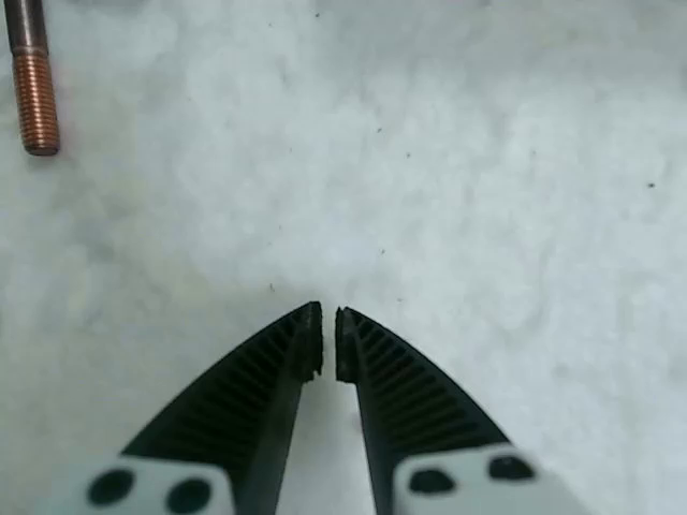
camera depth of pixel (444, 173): 13.4 cm
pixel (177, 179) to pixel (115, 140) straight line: 2.2 cm
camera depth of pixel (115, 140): 14.0 cm
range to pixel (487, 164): 13.3 cm
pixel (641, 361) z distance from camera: 12.6 cm
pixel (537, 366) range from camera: 12.7 cm
